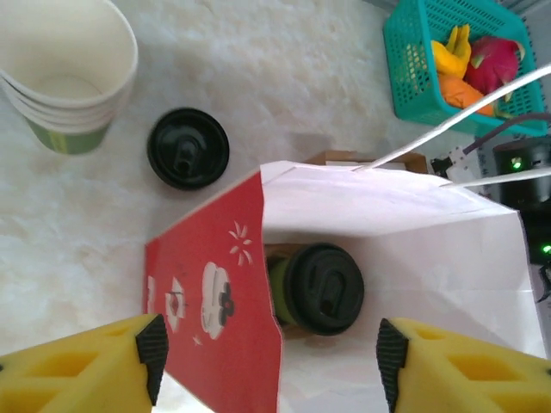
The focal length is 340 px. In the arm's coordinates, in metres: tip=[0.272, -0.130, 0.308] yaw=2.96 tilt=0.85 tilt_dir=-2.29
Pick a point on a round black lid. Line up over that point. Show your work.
Round black lid: at (188, 145)
Going straight down, the gripper lands at: (124, 303)
Gap right in the image ≈ 0.046 m
Gap up in the image ≈ 0.174 m
Image right, in the arm's axes = (cos(yaw), sin(yaw)) = (cos(2.96), sin(2.96)) = (-0.984, 0.181)
Image up, in the arm's axes = (-sin(yaw), cos(yaw)) = (-0.181, -0.984)
Move = gap right * image right + gap up * image up = 0.046 * (-0.984, 0.181) + 0.174 * (-0.181, -0.984) = (-0.077, -0.163) m
Target = tip + move = (0.272, -0.130) + (-0.077, -0.163) = (0.195, -0.293) m
Distance to move = sqrt((-0.077)^2 + (-0.163)^2) = 0.180 m
Lined up before the move (within 0.02 m)? 0.180 >= 0.02, so no
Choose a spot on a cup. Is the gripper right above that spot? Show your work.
Cup: at (70, 52)
Going straight down, the gripper lands at: (124, 303)
Gap right in the image ≈ -0.076 m
Gap up in the image ≈ 0.202 m
Image right, in the arm's axes = (cos(yaw), sin(yaw)) = (cos(2.96), sin(2.96)) = (-0.984, 0.181)
Image up, in the arm's axes = (-sin(yaw), cos(yaw)) = (-0.181, -0.984)
Move = gap right * image right + gap up * image up = -0.076 * (-0.984, 0.181) + 0.202 * (-0.181, -0.984) = (0.038, -0.213) m
Target = tip + move = (0.272, -0.130) + (0.038, -0.213) = (0.310, -0.343) m
Distance to move = sqrt(0.038^2 + (-0.213)^2) = 0.216 m
Lined up (within 0.02 m)? 0.216 >= 0.02, so no
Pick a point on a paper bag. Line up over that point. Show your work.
Paper bag: at (439, 253)
Going straight down, the gripper lands at: (124, 303)
Gap right in the image ≈ 0.217 m
Gap up in the image ≈ 0.045 m
Image right, in the arm's axes = (cos(yaw), sin(yaw)) = (cos(2.96), sin(2.96)) = (-0.984, 0.181)
Image up, in the arm's axes = (-sin(yaw), cos(yaw)) = (-0.181, -0.984)
Move = gap right * image right + gap up * image up = 0.217 * (-0.984, 0.181) + 0.045 * (-0.181, -0.984) = (-0.222, -0.005) m
Target = tip + move = (0.272, -0.130) + (-0.222, -0.005) = (0.050, -0.135) m
Distance to move = sqrt((-0.222)^2 + (-0.005)^2) = 0.222 m
Lined up before the move (within 0.02 m)? 0.222 >= 0.02, so no
